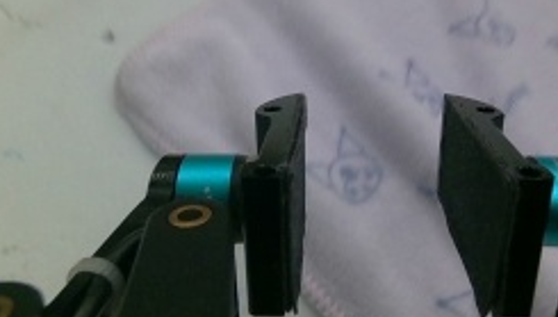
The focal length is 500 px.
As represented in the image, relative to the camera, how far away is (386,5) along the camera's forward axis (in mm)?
211

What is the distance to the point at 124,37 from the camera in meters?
0.21

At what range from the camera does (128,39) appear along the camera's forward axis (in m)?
0.21

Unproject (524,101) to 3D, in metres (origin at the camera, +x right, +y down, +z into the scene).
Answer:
(0.097, -0.022, 0.184)

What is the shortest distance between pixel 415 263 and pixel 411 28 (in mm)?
101

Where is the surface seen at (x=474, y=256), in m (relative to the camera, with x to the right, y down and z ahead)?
(0.035, 0.017, 0.086)

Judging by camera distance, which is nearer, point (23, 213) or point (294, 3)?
point (23, 213)

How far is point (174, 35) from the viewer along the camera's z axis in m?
0.21

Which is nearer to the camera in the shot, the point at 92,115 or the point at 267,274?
the point at 267,274

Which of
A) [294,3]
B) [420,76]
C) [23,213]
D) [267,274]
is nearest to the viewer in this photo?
[267,274]

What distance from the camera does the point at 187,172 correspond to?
0.09 m

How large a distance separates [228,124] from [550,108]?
0.12 meters

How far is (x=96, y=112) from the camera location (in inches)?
7.45

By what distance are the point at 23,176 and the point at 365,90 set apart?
0.411 ft

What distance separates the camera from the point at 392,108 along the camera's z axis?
186 mm

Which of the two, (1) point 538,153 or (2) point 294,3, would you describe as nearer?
(1) point 538,153

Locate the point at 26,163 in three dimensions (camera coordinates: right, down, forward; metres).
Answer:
(-0.087, 0.001, 0.180)

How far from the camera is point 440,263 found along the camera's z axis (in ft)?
0.52

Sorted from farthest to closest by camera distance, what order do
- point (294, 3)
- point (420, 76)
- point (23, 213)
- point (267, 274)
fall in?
1. point (294, 3)
2. point (420, 76)
3. point (23, 213)
4. point (267, 274)

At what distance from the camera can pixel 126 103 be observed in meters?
0.19

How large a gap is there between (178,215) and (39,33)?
0.17m

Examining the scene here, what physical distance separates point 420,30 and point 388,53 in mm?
20
